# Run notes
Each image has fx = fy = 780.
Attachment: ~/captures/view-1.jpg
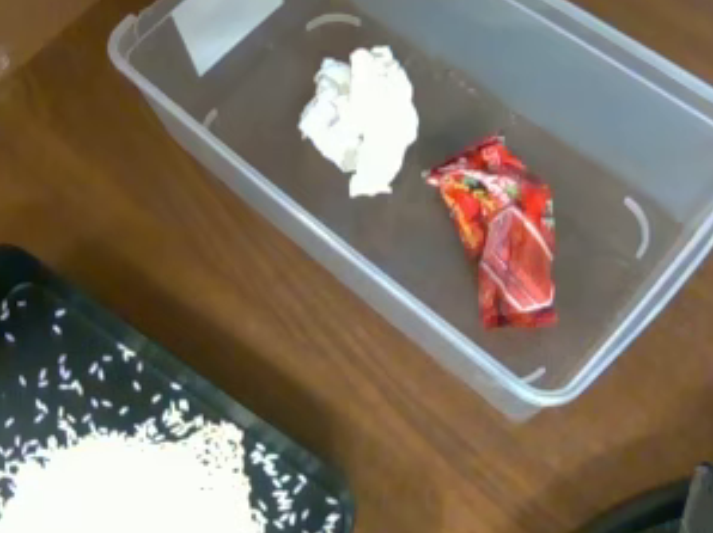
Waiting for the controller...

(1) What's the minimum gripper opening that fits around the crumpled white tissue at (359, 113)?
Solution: 76 millimeters.
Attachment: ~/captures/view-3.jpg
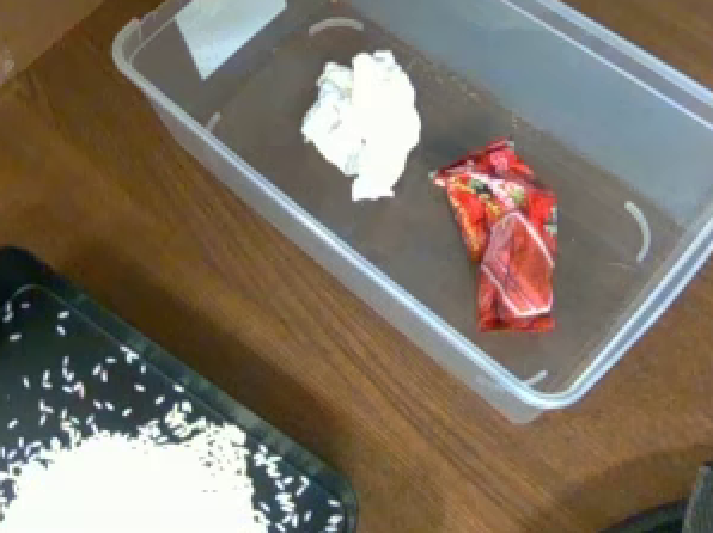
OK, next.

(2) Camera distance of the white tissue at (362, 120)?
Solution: 484 millimeters.
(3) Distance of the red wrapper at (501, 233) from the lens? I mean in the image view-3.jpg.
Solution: 435 millimeters.
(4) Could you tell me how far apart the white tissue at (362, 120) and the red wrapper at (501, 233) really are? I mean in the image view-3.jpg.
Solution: 113 millimeters.
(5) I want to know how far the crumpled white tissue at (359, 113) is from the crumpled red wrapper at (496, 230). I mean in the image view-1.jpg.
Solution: 108 millimeters.
